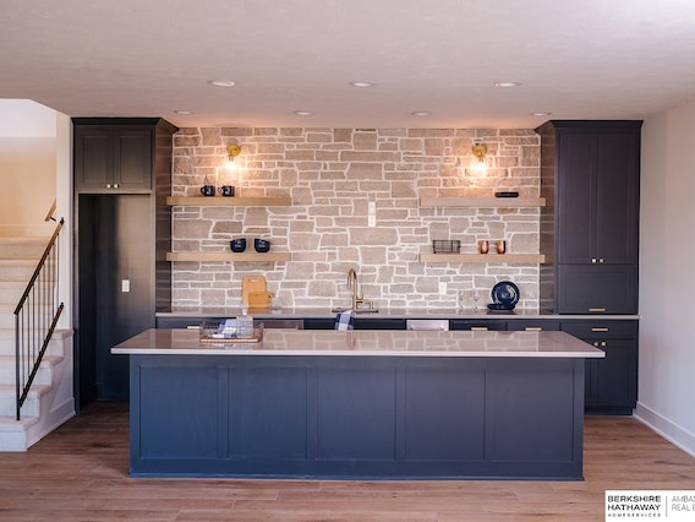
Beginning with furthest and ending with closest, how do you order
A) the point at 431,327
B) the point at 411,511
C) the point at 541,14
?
1. the point at 431,327
2. the point at 411,511
3. the point at 541,14

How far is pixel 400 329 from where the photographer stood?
689 cm

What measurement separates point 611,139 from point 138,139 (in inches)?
181

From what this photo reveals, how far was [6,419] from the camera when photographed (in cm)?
556

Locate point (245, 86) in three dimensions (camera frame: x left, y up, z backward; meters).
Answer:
(0.78, 1.33, -5.33)

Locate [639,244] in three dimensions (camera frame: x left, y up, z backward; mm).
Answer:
(-2844, 161, -6873)

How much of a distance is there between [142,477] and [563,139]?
4.91m

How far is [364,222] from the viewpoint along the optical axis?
7.39m

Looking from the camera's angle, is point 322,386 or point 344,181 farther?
point 344,181

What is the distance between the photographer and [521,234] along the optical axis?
7412mm

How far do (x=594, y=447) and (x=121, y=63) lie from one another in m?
4.63

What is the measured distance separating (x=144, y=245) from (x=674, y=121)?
517 centimetres

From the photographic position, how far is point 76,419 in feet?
21.1

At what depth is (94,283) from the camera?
7205 mm

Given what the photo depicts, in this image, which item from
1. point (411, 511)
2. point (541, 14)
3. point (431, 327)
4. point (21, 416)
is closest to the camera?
point (541, 14)

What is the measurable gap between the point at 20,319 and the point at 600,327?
5484 millimetres

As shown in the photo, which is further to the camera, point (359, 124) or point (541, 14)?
point (359, 124)

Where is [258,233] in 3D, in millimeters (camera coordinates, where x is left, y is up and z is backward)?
(941, 292, -7393)

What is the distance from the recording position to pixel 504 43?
4148mm

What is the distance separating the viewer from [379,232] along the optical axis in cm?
739

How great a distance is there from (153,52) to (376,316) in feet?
11.3

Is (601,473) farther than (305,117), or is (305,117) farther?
(305,117)

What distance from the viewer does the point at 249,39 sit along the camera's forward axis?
13.4 feet
